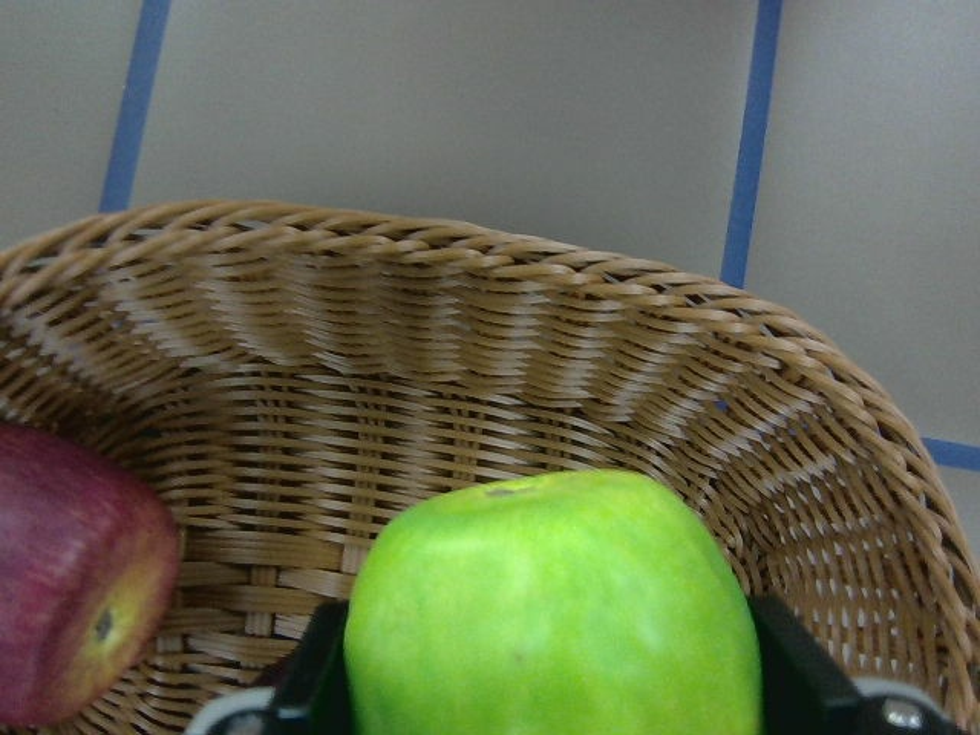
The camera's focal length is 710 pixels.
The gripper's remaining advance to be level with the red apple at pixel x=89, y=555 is 2.1cm.
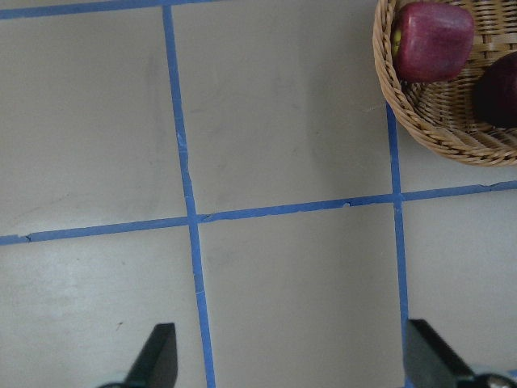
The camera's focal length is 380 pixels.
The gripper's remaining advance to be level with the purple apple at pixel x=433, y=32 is 20.4cm.
